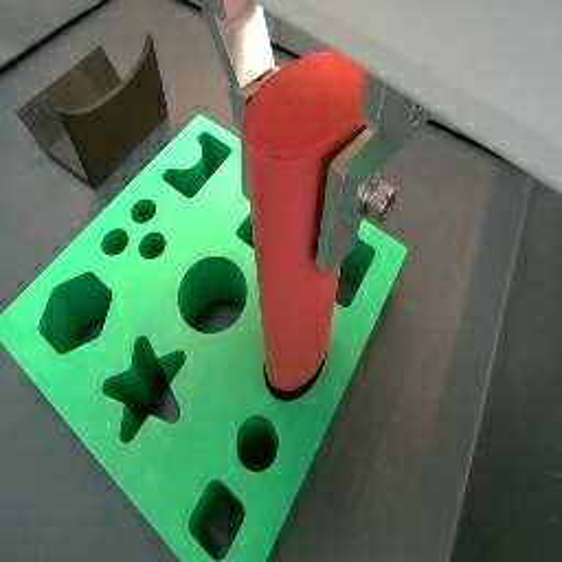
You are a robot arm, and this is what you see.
Operator: What depth would a depth sensor at the camera report for the spot at 365,326 (millimetres)? Number only.
Robot: 253
Operator: Depth of the spot at 45,378 from the viewer (millimetres)? Number only.
Robot: 232
Operator: How far would I have to move to get from the spot at 429,82 to the spot at 275,367 in a straight line (millimetres)? Number only.
Robot: 159
Operator: what depth is the spot at 286,167 at
Answer in millimetres. Number only.
Robot: 120
Operator: Estimate depth: the spot at 137,383. Answer in millimetres. Number only.
Robot: 250
